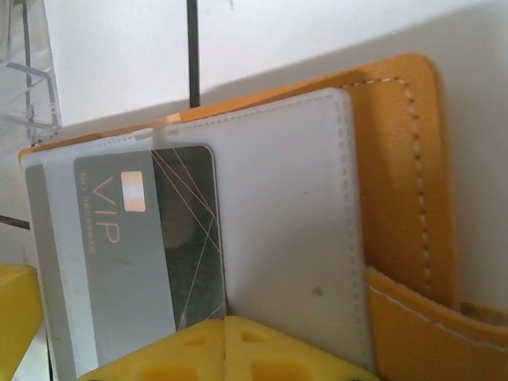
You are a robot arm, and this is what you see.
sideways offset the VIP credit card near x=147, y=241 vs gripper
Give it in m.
Left: 0.021 m.
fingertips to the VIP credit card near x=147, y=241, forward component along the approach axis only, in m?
About 0.021 m.
